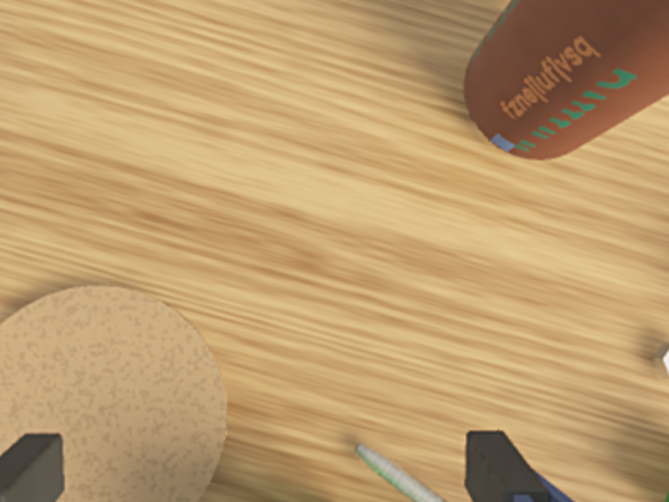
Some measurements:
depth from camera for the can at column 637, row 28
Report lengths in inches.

Approximately 5.4 inches.

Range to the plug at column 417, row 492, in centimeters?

The camera is 20.6 centimeters from the plug at column 417, row 492.

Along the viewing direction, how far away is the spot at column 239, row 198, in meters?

Maybe 0.219 meters.

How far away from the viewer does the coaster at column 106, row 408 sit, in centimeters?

I'd estimate 20.2 centimeters.

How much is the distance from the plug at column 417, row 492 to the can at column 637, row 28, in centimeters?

About 15.1 centimeters.

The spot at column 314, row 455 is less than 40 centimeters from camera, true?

Yes

